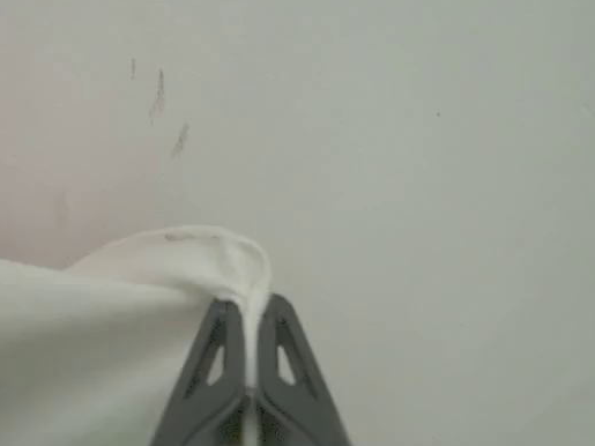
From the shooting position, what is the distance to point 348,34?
0.207m

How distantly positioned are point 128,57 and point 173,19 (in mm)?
24

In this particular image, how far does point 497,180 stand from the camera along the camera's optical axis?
214 mm

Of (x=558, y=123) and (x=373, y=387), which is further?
(x=373, y=387)

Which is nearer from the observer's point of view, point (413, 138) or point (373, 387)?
point (413, 138)

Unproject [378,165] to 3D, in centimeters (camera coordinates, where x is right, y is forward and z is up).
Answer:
(3.0, 22.0, 2.2)

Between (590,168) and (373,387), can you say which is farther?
(373,387)

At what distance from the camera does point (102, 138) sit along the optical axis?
23.7cm

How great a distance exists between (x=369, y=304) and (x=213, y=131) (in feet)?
0.312

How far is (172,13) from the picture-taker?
216 mm

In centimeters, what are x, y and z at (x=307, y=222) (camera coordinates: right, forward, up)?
(0.4, 23.2, 0.0)

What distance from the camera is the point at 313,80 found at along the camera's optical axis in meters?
0.214

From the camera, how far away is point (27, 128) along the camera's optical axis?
0.243 metres

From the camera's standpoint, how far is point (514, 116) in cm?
20.6

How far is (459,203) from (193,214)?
0.350ft

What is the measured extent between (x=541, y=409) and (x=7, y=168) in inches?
9.96

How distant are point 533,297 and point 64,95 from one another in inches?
8.09

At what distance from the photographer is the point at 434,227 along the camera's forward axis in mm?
223

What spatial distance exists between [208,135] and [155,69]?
0.033m

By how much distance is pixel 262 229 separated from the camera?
0.775 feet

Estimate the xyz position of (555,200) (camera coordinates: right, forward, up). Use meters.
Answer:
(0.092, 0.212, 0.008)
